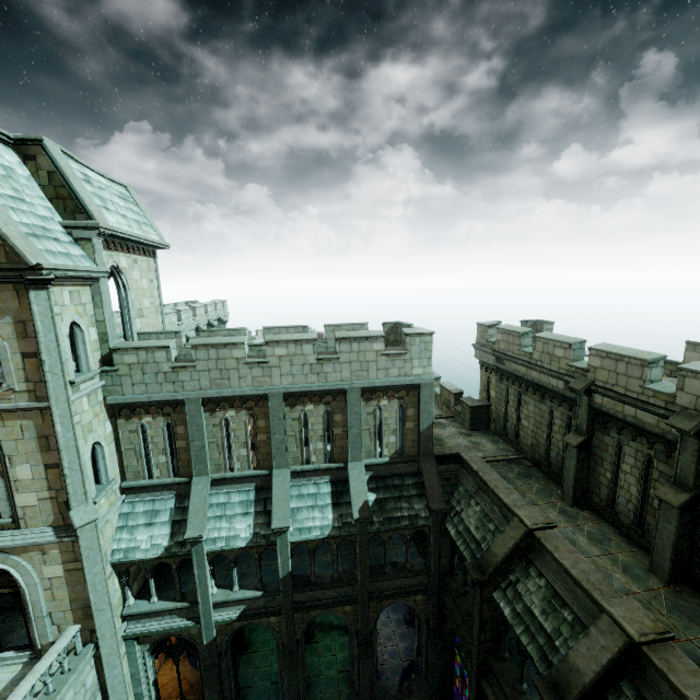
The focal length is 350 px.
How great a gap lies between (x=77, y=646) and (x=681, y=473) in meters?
19.6

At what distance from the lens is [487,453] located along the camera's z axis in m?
17.1

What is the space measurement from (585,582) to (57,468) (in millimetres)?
15861

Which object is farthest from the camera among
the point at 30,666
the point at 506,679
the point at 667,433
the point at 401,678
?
the point at 401,678

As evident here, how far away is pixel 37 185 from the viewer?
484 inches

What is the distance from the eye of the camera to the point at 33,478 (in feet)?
37.0

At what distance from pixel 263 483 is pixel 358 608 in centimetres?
671

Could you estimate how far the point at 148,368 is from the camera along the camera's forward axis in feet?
43.8

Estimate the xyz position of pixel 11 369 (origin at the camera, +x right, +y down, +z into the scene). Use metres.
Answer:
(-10.25, 0.58, 10.59)

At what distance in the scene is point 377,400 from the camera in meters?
15.1

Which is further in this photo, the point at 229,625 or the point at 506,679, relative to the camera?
the point at 229,625

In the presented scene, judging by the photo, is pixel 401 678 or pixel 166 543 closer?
pixel 166 543

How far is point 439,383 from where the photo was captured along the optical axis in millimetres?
23578

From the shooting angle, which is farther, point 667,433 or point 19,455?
point 19,455

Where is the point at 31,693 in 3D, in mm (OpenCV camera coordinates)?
(-9010, 9721, 9891)

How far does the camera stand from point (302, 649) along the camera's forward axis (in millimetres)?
15422

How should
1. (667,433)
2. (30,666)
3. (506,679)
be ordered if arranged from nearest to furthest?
(667,433) < (506,679) < (30,666)

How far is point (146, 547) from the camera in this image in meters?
13.5

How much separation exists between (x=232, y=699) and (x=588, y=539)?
16568 millimetres

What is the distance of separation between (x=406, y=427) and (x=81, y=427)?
12224mm

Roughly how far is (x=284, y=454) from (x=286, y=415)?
166 cm

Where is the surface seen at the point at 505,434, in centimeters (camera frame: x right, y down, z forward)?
(798, 434, 1792)

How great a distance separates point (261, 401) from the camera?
14406 mm
